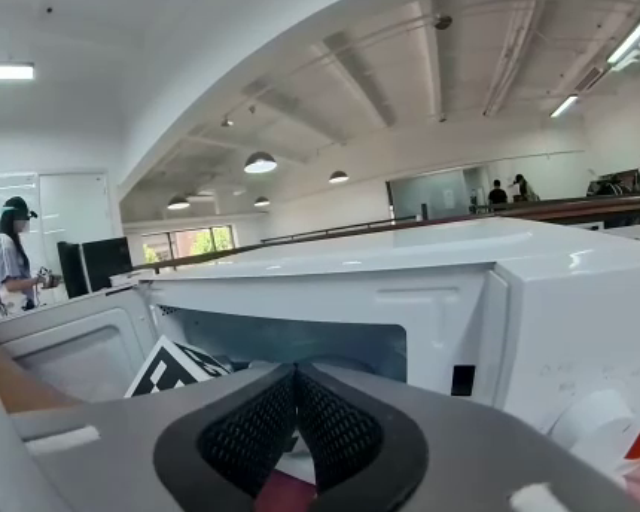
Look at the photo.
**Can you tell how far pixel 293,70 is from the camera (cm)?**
About 280.2 cm

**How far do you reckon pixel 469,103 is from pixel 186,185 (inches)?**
About 299.5 in

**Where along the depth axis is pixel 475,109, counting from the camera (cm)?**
About 466.1 cm

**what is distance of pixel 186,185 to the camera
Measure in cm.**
About 523.7 cm

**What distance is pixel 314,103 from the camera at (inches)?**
About 165.9 in

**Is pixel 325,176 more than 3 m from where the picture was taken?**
Yes

